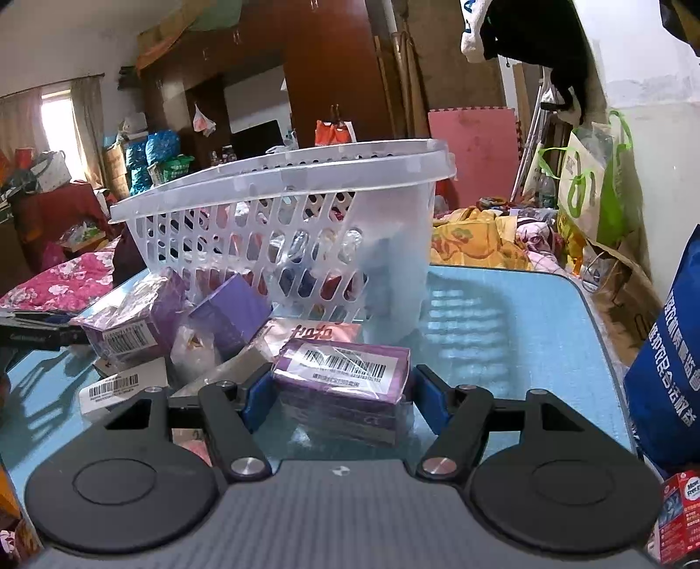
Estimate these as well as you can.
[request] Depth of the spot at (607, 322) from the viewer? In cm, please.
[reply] Estimated at 63.1 centimeters.
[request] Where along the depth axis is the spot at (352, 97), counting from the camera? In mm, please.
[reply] Its depth is about 2091 millimeters.
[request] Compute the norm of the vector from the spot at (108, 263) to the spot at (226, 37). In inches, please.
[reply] approx 87.8 inches
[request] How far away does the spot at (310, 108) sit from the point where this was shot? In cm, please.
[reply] The camera is 224.2 centimeters from the spot at (310, 108).
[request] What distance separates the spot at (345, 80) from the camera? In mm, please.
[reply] It's roughly 2035 millimeters from the lens.
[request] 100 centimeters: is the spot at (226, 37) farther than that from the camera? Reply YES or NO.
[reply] YES
